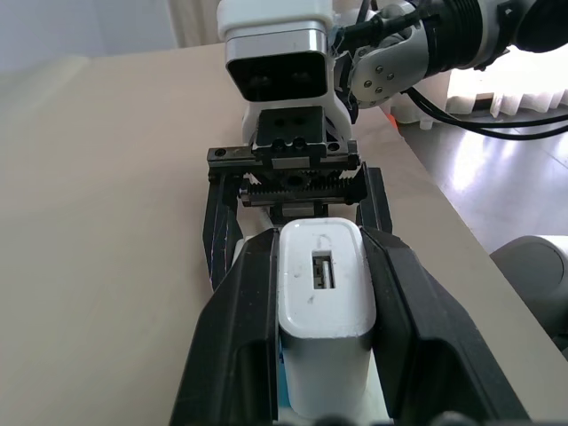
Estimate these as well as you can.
Question: nearer the camera? point (x=209, y=158) or the charger at (x=321, y=319)
Answer: The charger at (x=321, y=319) is closer.

Question: For this photo, is point (x=260, y=120) or point (x=275, y=209) closer to the camera?
Answer: Point (x=260, y=120) is in front.

Question: Give me the depth of point (x=487, y=14).
Answer: 23.0 centimeters or so.

Question: Measure the straight-line distance from point (x=209, y=158) to the charger at (x=321, y=319).
Answer: I get 12.9 centimeters.

Question: distance camera point (x=338, y=313)
Answer: I'd say 7.3 centimeters.

Question: Is point (x=215, y=195) farther from the camera than point (x=295, y=384), or is it the other way around?
Answer: Point (x=215, y=195) is farther.

Question: Between point (x=295, y=384) and point (x=215, y=195), how far is it?
Answer: My estimate is 12.0 centimeters.

